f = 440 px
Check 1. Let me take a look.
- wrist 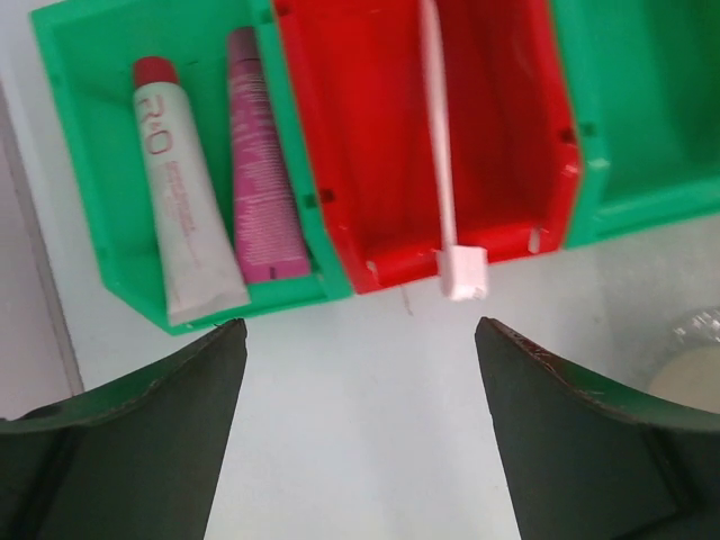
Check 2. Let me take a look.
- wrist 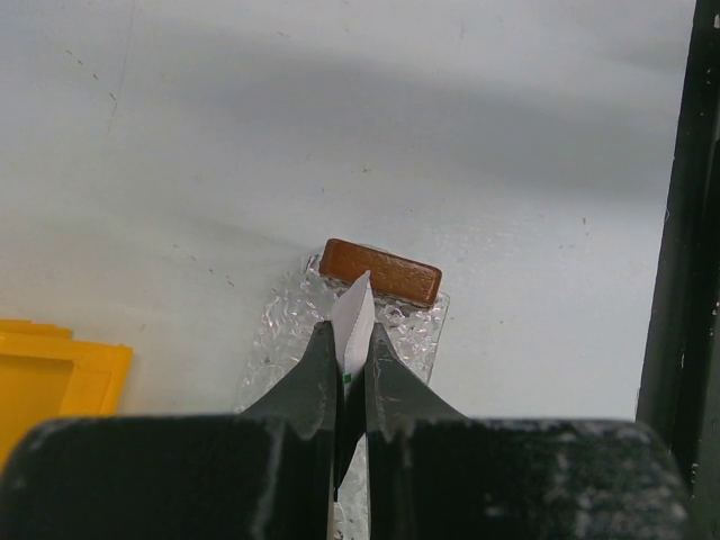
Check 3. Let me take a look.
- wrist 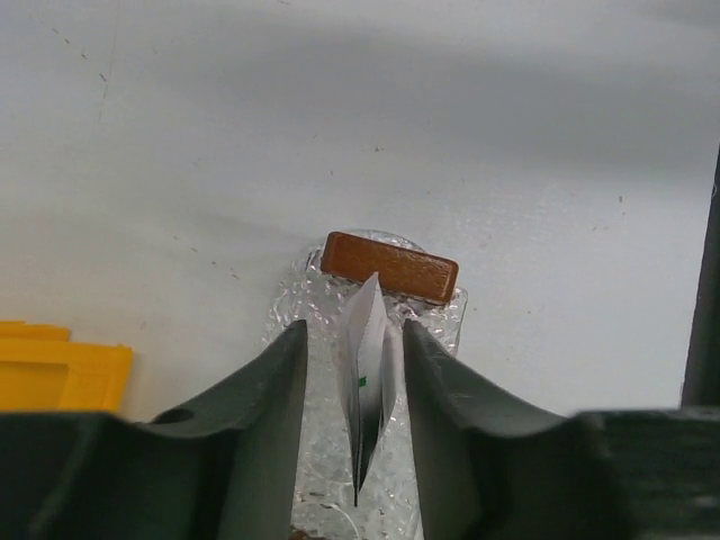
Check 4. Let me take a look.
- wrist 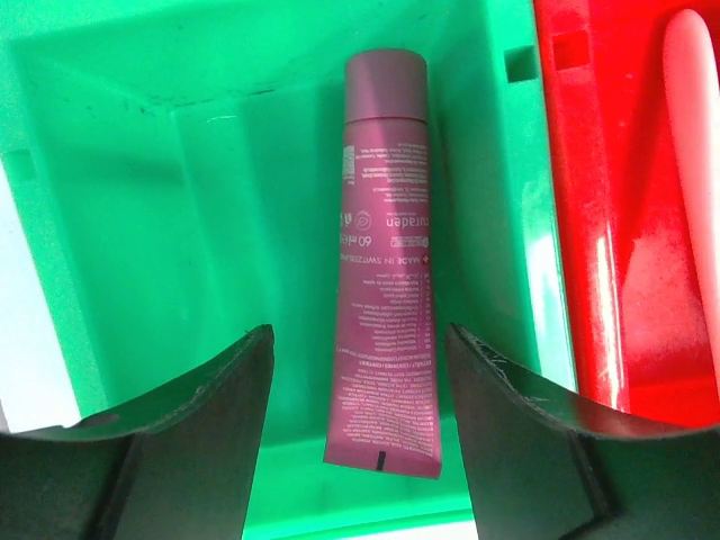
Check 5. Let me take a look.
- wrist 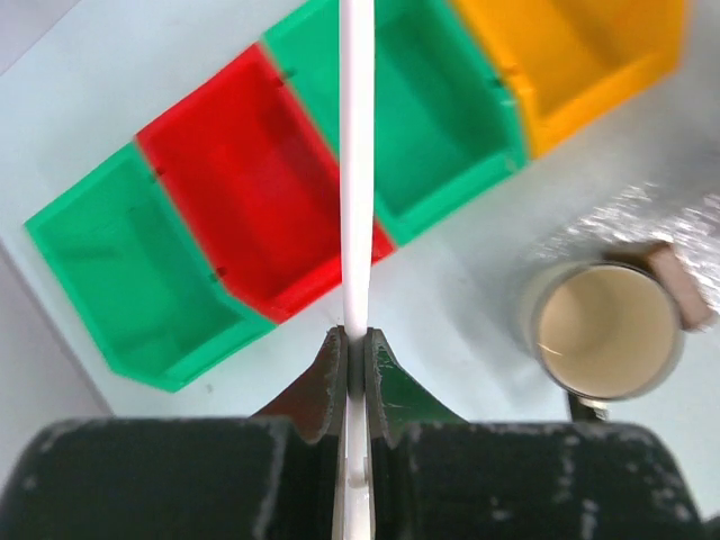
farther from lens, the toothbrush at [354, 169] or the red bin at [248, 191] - The red bin
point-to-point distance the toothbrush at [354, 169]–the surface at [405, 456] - 97 mm
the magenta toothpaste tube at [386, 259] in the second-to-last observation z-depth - 142 mm
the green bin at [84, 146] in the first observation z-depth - 228 mm
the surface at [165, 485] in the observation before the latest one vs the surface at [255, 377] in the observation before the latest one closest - The surface at [165, 485] in the observation before the latest one
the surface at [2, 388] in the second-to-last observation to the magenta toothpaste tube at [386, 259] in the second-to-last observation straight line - 184 mm
